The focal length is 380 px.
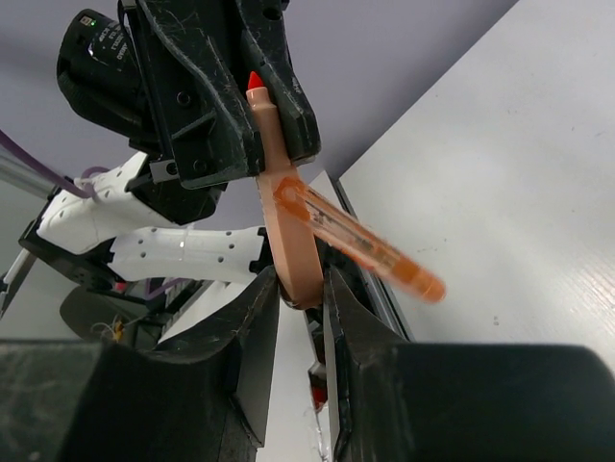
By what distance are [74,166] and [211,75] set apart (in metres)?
0.627

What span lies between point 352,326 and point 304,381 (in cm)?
46.4

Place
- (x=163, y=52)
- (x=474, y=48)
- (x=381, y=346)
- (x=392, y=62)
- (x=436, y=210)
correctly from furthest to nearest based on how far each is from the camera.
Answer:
(x=392, y=62) → (x=474, y=48) → (x=436, y=210) → (x=163, y=52) → (x=381, y=346)

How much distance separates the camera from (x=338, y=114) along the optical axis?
67.2 cm

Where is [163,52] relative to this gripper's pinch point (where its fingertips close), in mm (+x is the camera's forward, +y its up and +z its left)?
(12, 95, 60)

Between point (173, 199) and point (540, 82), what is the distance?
445 mm

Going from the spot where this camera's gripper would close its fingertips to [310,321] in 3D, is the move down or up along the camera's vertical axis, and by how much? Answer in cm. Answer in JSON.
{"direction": "down", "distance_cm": 11.9}

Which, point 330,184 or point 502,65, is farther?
point 330,184

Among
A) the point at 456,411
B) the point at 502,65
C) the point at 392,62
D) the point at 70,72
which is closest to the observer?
the point at 456,411

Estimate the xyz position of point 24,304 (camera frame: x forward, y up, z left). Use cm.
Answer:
(238.0, -48.7, 186.1)

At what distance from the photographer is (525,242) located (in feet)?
1.222

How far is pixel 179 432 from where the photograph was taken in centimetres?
5.6

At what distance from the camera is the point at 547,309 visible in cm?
32.8

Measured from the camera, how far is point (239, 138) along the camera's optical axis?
0.105 meters

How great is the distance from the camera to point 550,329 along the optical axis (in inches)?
12.54

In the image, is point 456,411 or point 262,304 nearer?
point 456,411

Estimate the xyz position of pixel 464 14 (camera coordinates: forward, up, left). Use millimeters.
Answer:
(608, 347, -242)

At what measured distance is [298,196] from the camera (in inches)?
4.78

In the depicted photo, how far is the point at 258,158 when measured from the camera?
0.107m

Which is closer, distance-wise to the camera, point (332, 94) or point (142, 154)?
point (142, 154)

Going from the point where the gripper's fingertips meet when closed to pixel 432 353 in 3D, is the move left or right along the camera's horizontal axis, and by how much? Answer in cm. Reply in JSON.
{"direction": "right", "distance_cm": 1.6}

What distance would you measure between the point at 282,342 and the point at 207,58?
0.511m

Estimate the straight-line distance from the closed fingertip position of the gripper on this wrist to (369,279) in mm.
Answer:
358

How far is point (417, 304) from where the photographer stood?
432 millimetres

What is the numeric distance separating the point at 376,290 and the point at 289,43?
15.82 inches

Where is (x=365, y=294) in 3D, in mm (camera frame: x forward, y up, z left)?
(481, -84, -63)

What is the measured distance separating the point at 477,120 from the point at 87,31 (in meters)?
0.451
